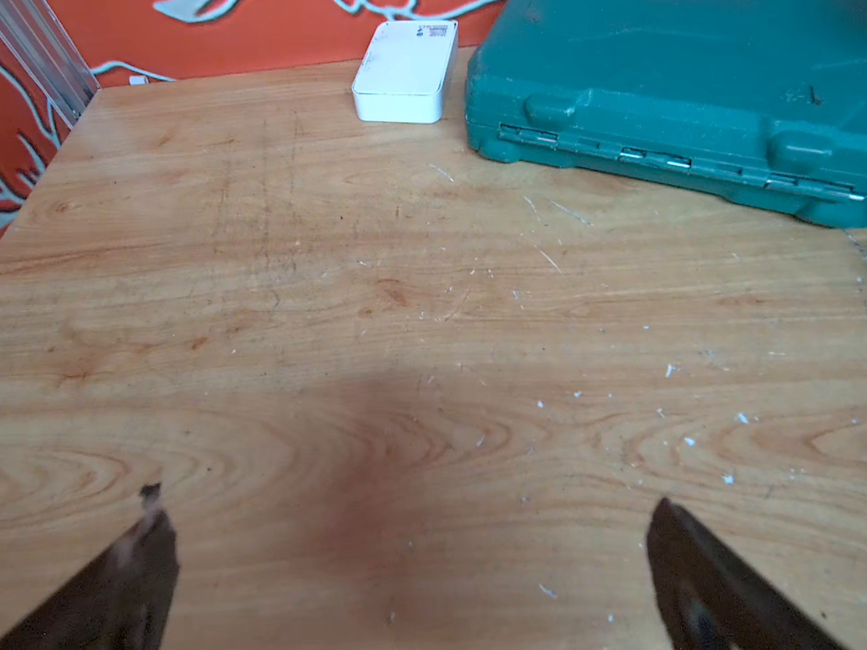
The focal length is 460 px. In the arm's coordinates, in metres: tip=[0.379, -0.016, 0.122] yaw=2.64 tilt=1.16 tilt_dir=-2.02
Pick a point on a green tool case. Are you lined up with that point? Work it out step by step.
Green tool case: pixel (765, 97)
Where the gripper would land, going straight down: (429, 597)
Offset right in the picture ~ 0.189 m
Offset up in the picture ~ 0.197 m
Picture right, in the arm's axes = (cos(yaw), sin(yaw)) = (cos(2.64), sin(2.64)) = (-0.877, 0.481)
Picture up, in the arm's axes = (-sin(yaw), cos(yaw)) = (-0.481, -0.877)
Move = offset right * picture right + offset up * picture up = 0.189 * (-0.877, 0.481) + 0.197 * (-0.481, -0.877) = (-0.261, -0.082) m
Target = tip + move = (0.379, -0.016) + (-0.261, -0.082) = (0.118, -0.098) m
Distance to move = sqrt((-0.261)**2 + (-0.082)**2) = 0.274 m
Lined up (within 0.02 m)? 0.274 >= 0.02, so no
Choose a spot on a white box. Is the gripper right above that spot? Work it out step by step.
White box: pixel (399, 86)
Where the gripper would land, going straight down: (429, 597)
Offset right in the picture ~ -0.006 m
Offset up in the picture ~ 0.299 m
Picture right, in the arm's axes = (cos(yaw), sin(yaw)) = (cos(2.64), sin(2.64)) = (-0.877, 0.481)
Picture up, in the arm's axes = (-sin(yaw), cos(yaw)) = (-0.481, -0.877)
Move = offset right * picture right + offset up * picture up = -0.006 * (-0.877, 0.481) + 0.299 * (-0.481, -0.877) = (-0.139, -0.265) m
Target = tip + move = (0.379, -0.016) + (-0.139, -0.265) = (0.240, -0.281) m
Distance to move = sqrt((-0.139)**2 + (-0.265)**2) = 0.299 m
Lined up (within 0.02 m)? 0.299 >= 0.02, so no
